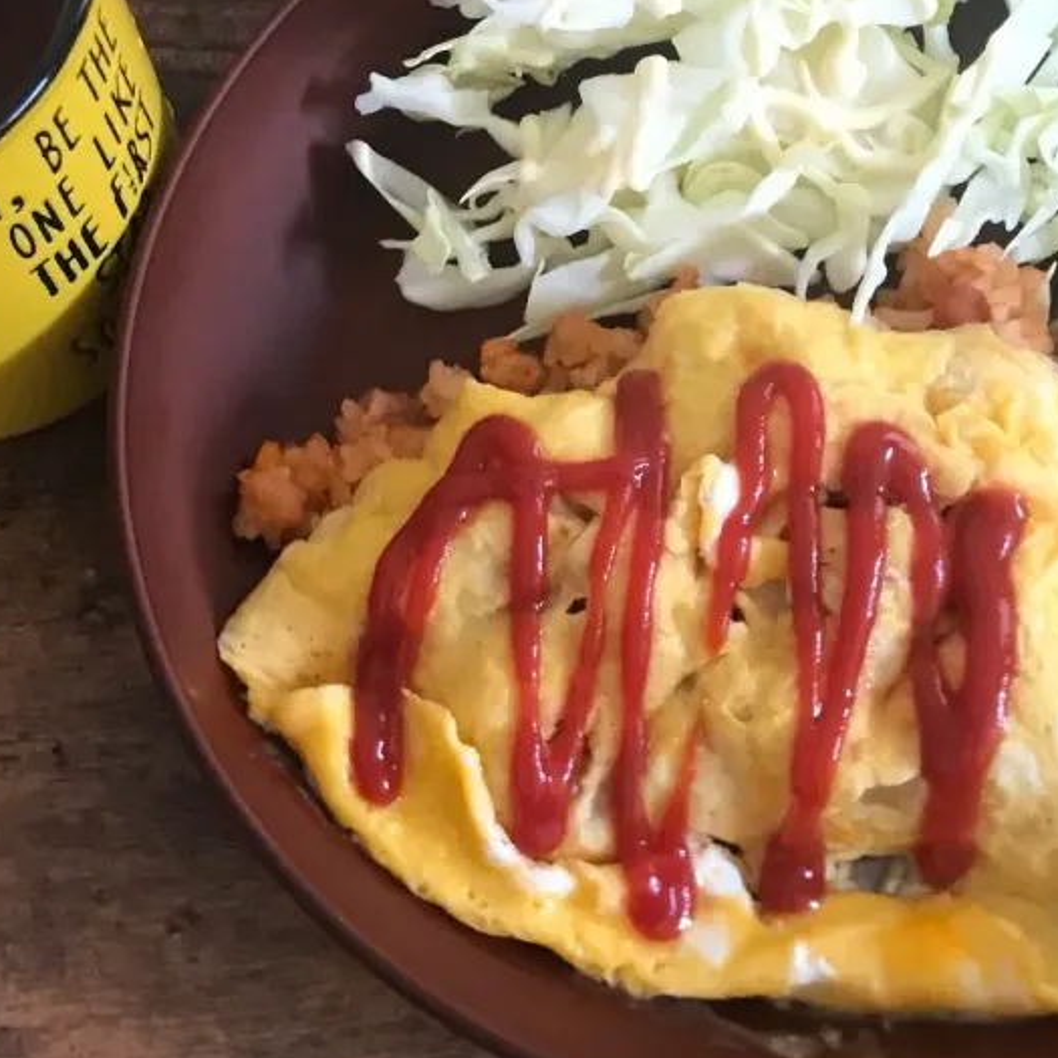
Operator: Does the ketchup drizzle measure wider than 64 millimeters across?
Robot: Yes
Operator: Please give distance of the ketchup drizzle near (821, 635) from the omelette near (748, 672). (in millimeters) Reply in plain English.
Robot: About 14 millimeters, straight-line.
